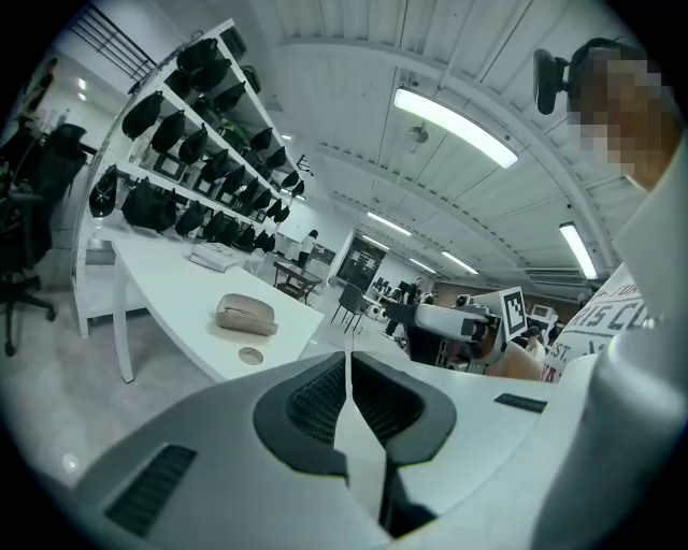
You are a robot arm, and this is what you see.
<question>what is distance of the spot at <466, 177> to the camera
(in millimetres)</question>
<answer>1724</answer>
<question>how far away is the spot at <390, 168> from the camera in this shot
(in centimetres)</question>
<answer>243.1</answer>
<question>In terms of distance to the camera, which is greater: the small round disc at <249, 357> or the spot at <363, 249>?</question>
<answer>spot at <363, 249></answer>
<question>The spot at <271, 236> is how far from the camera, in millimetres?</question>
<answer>1970</answer>
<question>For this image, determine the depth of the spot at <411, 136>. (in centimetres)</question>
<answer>126.5</answer>
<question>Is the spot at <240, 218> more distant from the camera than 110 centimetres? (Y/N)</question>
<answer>Y</answer>
